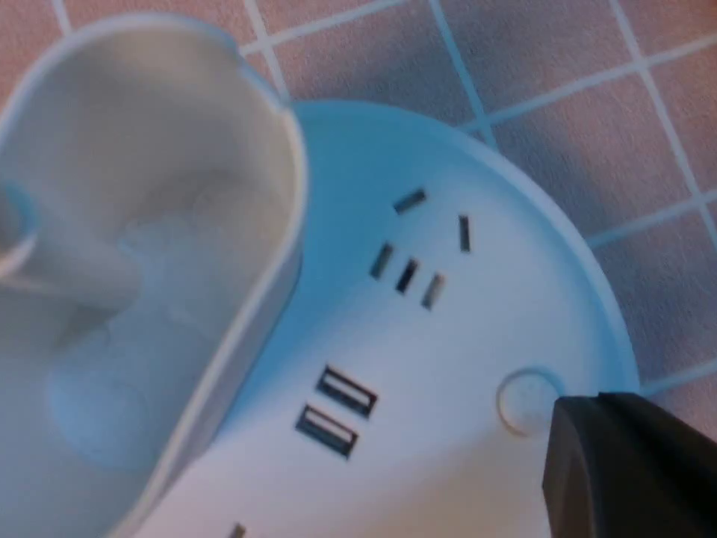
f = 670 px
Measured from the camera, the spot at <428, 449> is 123mm away.
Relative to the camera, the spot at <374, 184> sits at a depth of 130mm.
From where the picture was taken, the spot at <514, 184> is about 134mm away.
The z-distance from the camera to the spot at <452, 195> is 131mm.
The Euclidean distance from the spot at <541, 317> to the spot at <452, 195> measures 29mm.
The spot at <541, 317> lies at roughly 128mm from the camera.
